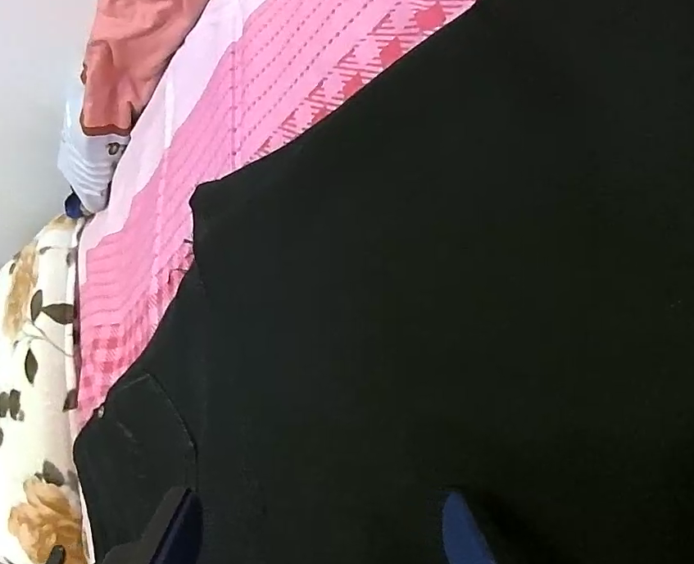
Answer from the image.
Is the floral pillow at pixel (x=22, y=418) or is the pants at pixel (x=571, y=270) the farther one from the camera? the floral pillow
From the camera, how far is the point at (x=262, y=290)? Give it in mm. roughly 198 mm
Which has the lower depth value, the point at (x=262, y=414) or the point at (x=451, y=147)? the point at (x=451, y=147)
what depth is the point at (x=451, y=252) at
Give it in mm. roughly 129 mm
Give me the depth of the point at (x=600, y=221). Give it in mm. roughly 97 mm
